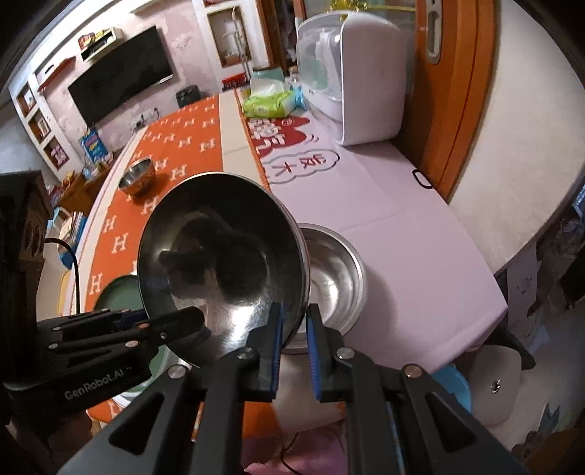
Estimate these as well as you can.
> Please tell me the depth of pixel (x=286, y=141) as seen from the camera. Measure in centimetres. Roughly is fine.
approx. 47 centimeters
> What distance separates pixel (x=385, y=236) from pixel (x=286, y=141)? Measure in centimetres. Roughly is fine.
approx. 32 centimeters
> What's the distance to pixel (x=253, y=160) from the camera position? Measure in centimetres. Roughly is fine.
approx. 44 centimeters
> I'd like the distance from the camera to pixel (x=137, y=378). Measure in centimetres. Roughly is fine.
approx. 7 centimeters
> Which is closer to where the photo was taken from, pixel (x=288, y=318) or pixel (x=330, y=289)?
pixel (x=288, y=318)
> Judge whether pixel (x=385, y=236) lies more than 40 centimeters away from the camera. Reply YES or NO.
NO
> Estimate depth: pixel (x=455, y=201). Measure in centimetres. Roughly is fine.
approx. 31 centimeters
